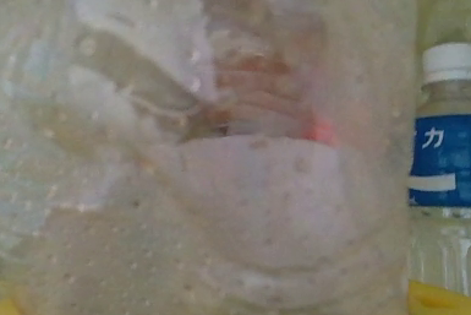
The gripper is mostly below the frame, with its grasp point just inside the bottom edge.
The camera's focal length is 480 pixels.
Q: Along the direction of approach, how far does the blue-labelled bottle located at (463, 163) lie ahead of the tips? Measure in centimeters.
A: 13.4 centimetres
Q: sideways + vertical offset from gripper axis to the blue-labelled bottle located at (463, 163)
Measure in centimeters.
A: 11.4 centimetres to the right, then 4.9 centimetres down
